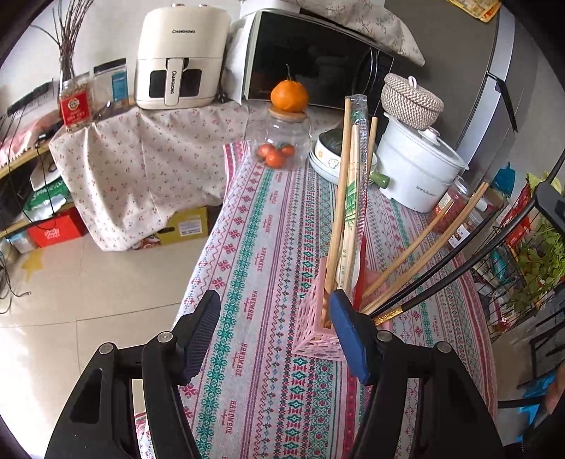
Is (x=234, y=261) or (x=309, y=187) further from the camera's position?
(x=309, y=187)

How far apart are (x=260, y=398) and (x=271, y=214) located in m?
0.29

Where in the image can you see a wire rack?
(522, 268)

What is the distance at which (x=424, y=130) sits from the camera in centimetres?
41.0

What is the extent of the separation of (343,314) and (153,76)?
0.59 metres

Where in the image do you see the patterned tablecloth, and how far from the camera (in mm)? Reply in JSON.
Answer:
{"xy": [268, 247], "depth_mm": 330}

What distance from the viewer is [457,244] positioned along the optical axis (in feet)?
1.25

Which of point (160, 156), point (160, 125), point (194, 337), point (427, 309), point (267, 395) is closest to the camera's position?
point (194, 337)

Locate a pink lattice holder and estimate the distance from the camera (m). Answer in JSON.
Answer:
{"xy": [313, 319], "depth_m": 0.173}

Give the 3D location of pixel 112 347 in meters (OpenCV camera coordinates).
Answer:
(-0.065, 0.044, 0.060)

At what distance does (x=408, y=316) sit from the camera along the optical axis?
0.938ft

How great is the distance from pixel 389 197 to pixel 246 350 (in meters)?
0.48

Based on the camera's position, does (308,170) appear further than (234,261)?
Yes

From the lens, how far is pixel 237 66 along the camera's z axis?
0.42 metres

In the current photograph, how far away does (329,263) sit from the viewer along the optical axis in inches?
6.90

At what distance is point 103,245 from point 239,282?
0.57 metres

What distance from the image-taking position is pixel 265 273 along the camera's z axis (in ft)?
0.99

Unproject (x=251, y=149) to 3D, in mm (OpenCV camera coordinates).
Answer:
(-60, -214, 493)

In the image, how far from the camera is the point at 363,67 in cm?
46.3

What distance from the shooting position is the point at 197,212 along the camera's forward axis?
61.9 cm
